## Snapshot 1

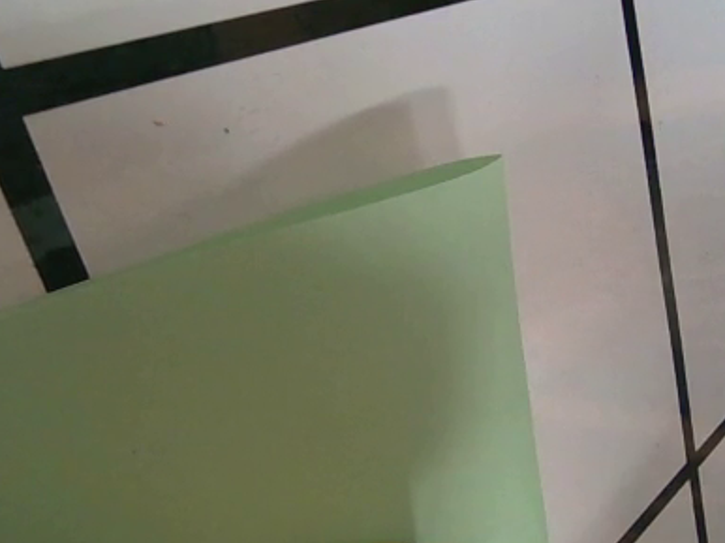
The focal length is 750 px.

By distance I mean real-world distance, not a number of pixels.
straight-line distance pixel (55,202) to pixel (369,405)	1.5 inches.
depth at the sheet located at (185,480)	2.8 inches.
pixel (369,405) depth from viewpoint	3.3 inches.
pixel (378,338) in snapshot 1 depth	3.3 inches.
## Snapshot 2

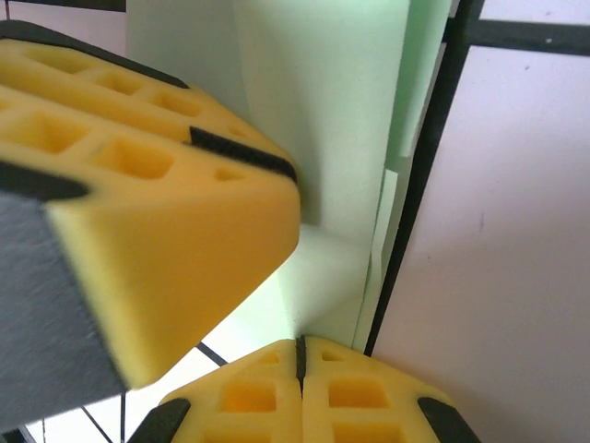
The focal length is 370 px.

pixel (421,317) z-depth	2.9 inches.
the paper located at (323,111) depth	3.0 inches.
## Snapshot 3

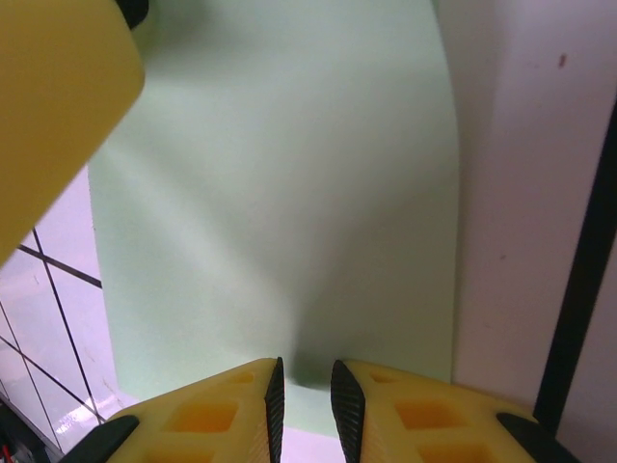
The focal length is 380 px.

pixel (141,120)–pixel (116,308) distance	3.3 inches.
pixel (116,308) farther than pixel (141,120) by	2.0 inches.
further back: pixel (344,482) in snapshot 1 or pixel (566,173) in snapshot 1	Pixel (566,173) in snapshot 1.
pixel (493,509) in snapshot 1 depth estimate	4.0 inches.
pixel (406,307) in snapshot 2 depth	3.0 inches.
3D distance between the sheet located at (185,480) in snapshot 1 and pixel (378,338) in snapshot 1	1.0 inches.
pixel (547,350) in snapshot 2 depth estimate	2.5 inches.
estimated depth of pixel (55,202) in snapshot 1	2.6 inches.
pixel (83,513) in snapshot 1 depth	2.6 inches.
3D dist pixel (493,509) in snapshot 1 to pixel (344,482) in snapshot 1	1.1 inches.
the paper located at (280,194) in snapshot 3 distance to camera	3.2 inches.
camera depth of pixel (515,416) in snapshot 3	2.4 inches.
